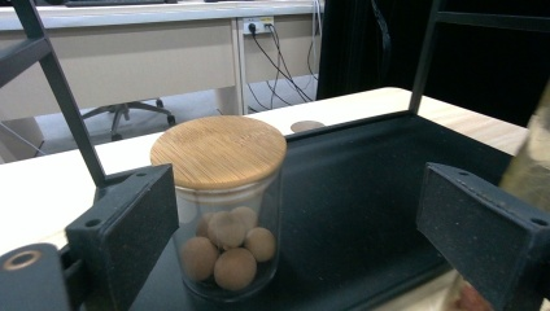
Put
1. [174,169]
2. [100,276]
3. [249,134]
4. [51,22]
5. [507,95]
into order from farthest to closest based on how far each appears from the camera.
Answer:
[51,22] → [507,95] → [249,134] → [174,169] → [100,276]

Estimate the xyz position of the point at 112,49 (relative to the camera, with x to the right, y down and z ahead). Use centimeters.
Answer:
(-74.1, -48.4, 127.3)

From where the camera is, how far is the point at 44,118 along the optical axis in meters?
1.925

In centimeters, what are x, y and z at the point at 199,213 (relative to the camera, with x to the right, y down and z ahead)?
(-3.5, 2.6, 12.9)

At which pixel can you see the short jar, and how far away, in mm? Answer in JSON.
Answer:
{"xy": [223, 200], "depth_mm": 123}

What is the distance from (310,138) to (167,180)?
25.5 centimetres

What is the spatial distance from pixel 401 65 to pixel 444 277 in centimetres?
124.6

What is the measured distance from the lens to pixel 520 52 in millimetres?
682

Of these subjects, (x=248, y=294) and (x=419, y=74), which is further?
(x=419, y=74)

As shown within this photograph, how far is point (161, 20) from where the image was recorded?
129.0 centimetres

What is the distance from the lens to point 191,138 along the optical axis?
0.147m

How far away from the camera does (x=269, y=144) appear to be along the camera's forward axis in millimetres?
143

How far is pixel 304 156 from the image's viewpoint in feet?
0.975

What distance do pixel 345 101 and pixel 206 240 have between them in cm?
39.3

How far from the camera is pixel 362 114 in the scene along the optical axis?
0.425 metres

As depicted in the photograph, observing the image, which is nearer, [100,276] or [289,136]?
[100,276]

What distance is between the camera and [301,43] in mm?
1650

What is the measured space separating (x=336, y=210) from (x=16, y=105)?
1540 mm
